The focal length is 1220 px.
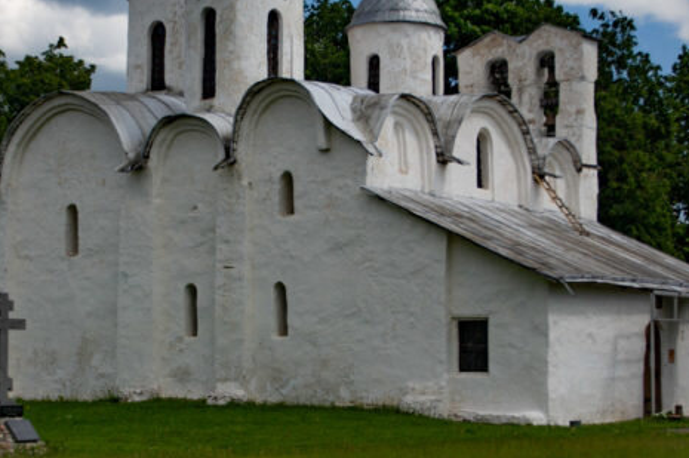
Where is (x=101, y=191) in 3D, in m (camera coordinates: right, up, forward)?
(-5.35, 0.82, 26.64)

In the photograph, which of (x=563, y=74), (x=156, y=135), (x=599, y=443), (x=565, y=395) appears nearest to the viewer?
(x=599, y=443)

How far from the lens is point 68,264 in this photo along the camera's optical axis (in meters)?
26.9

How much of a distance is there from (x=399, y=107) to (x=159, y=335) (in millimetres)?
6826

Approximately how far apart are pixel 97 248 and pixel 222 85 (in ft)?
14.9

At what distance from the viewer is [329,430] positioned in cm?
1897

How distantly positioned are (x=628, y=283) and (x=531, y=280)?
6.79 ft

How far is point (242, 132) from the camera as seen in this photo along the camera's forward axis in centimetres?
2432

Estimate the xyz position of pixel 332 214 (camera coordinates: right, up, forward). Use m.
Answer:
(-0.23, 0.28, 23.07)

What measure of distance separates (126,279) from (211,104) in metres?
4.43

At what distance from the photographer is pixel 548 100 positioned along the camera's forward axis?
3072 centimetres

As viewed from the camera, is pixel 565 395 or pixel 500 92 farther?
pixel 500 92

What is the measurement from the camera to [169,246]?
83.6 feet

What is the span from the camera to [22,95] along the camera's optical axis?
3773cm

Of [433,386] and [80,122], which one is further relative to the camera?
[80,122]

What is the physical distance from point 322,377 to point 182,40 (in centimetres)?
1001

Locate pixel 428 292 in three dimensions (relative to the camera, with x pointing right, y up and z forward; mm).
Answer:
(1488, -1130, 21582)

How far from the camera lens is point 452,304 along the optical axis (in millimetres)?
21528

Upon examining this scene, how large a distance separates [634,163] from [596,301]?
13.2 meters

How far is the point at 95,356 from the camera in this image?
85.7 ft

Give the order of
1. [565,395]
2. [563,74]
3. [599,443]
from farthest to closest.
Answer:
[563,74], [565,395], [599,443]

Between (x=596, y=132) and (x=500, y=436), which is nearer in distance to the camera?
(x=500, y=436)

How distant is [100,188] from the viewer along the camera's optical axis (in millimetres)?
26657
